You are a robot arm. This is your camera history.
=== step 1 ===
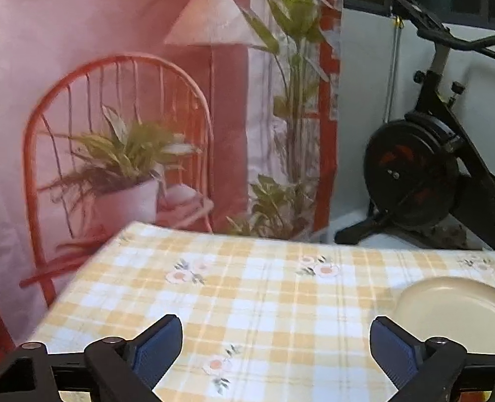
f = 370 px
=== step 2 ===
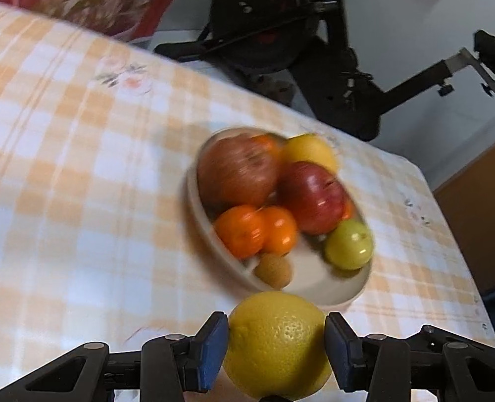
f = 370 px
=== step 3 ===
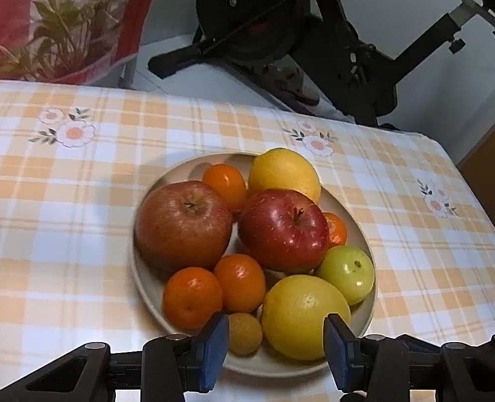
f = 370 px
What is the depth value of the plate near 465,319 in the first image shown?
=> about 15.6 inches
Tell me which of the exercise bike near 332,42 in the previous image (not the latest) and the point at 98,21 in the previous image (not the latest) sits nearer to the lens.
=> the point at 98,21 in the previous image (not the latest)
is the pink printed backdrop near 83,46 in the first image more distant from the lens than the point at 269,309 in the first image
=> yes
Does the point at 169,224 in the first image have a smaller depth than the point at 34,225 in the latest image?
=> no
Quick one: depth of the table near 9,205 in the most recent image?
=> about 10.0 inches
